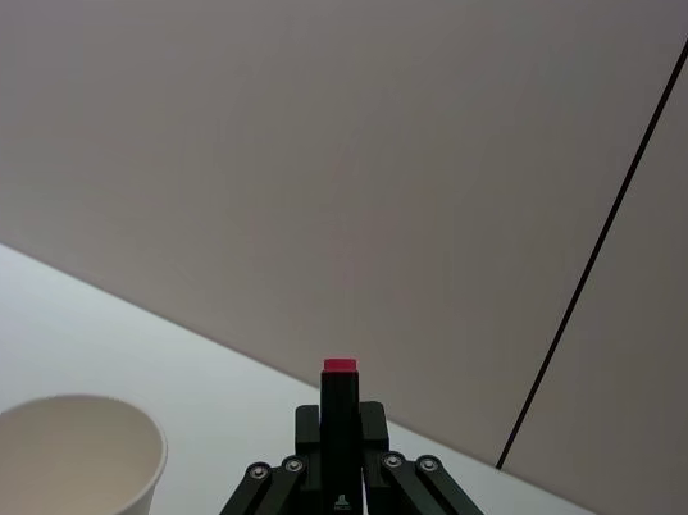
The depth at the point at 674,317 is 375 millimeters.
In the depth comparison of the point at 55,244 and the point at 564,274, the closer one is the point at 564,274.
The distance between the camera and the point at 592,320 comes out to 398 millimeters.
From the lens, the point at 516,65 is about 375 millimeters away.
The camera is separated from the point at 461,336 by 445 millimeters.
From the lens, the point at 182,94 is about 486 millimeters away.
